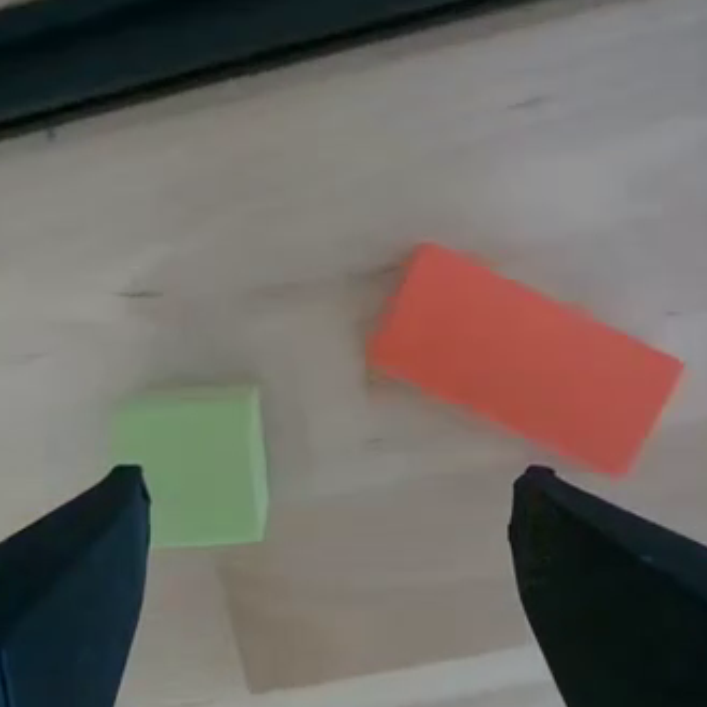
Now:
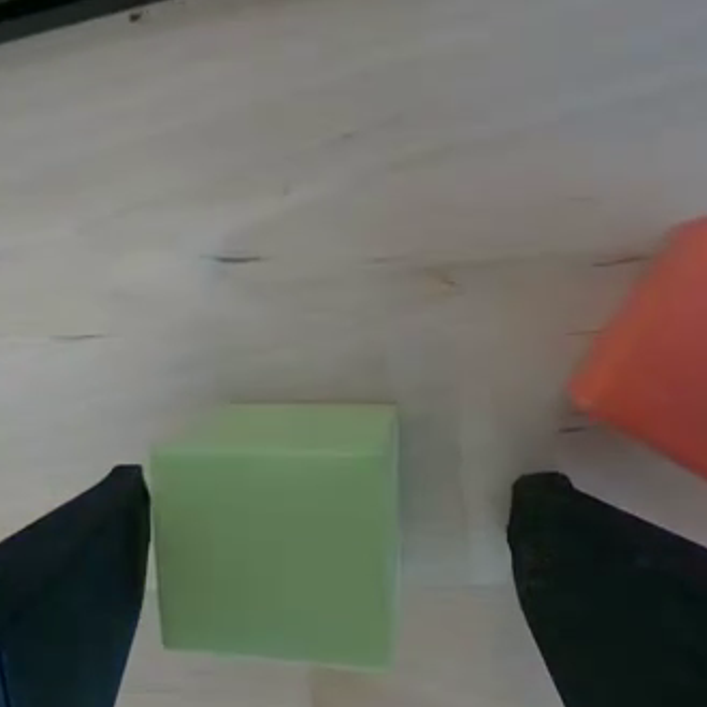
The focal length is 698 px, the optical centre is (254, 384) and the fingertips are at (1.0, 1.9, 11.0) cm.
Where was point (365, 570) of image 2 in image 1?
[246, 479]
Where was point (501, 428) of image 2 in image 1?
[326, 389]
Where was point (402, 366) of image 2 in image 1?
[259, 354]
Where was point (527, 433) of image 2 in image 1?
[342, 390]
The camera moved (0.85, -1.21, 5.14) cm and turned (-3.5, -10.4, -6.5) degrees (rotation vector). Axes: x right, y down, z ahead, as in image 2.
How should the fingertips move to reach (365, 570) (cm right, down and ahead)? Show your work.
Match in image 1: (246, 479)
Lens distortion: small
Without the rotation = (246, 479) rotated by (3.5, 10.4, 6.5) degrees = (365, 443)
Parallax in y = 443 - 570 = -127 px
Pixels from centre = 443 - 384 = 59 px
Depth = (focal length · move down - pixels from centre · move ahead) / parallax = (698 · (-1.21) - 59 · 5.14) / (-127) = (-844.58 - 303.26) / (-127) = -1147.84 / (-127) = 9.0 cm
Right of the camera = (x - centre x) · depth / focal length = (365 - 254) · 9.0 / 698 = 1.4 cm
Down from the camera = (y - centre y) · depth / focal length = (570 - 384) · 9.0 / 698 = 2.4 cm
Offset = (right, down, depth) - fingertips = (1.4, 2.4, 9.0) - (1.0, 1.9, 11.0) = (0.4, 0.5, -2.0) cm
Between the fingers? yes
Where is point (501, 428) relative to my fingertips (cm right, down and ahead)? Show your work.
Match in image 1: (326, 389)
Lens distortion: small
Without the rotation = (326, 389) rotated by (3.5, 10.4, 6.5) degrees = (459, 362)
Parallax in y = 362 - 428 = -66 px
Pixels from centre = 362 - 384 = -22 px
Depth = (focal length · move down - pixels from centre · move ahead) / parallax = (698 · (-1.21) - (-22) · 5.14) / (-66) = (-844.58 - (-113.08)) / (-66) = -731.5 / (-66) = 11.1 cm
Right of the camera = (x - centre x) · depth / focal length = (501 - 254) · 11.1 / 698 = 3.9 cm
Down from the camera = (y - centre y) · depth / focal length = (428 - 384) · 11.1 / 698 = 0.7 cm
Offset = (right, down, depth) - fingertips = (3.9, 0.7, 11.1) - (1.0, 1.9, 11.0) = (2.9, -1.2, 0.1) cm
Between the fingers? maybe
